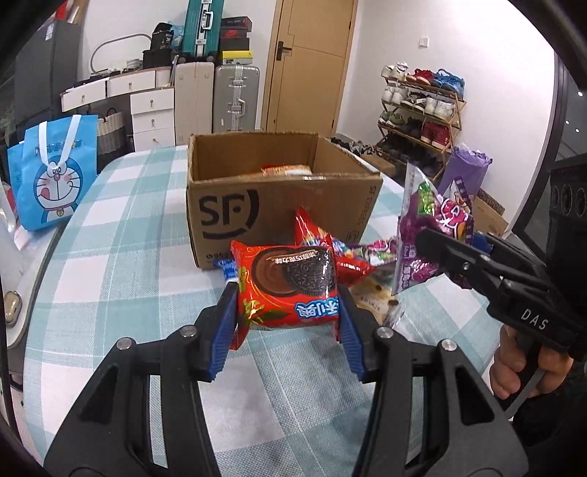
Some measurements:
Pick the nearer of pixel x=105, y=288 and pixel x=254, y=37. Reply in plain English.
=> Looks like pixel x=105, y=288.
What's the straight distance from pixel x=254, y=37 over to pixel x=114, y=280 (cm)? Reply in plain English.
=> It's about 286.6 cm.
Which is further off, pixel x=250, y=102 or pixel x=295, y=399? Reply in plain English.
=> Pixel x=250, y=102, I'd say.
which is nearer, pixel x=469, y=133 or pixel x=124, y=223
Reply in plain English.
=> Pixel x=124, y=223 is closer to the camera.
Please give distance of pixel x=105, y=288 from pixel x=469, y=133. I need it in cm. Reply in plain English.
=> It's about 226.9 cm.
At what distance from the camera does pixel x=114, y=280 appear (cm)? Reply in plain English.
=> Roughly 23.0 cm from the viewpoint.
how far is pixel x=250, y=102 from pixel x=124, y=223 in real life
I need it in cm. Reply in plain English.
=> I get 188.4 cm.
